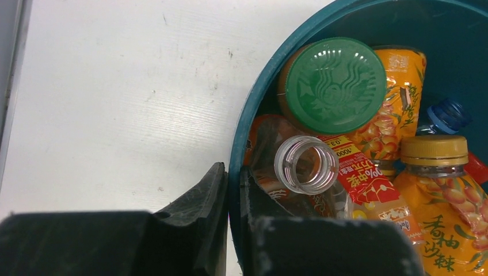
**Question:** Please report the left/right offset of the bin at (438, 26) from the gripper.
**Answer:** 0.144 m right

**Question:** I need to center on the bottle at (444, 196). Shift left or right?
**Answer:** right

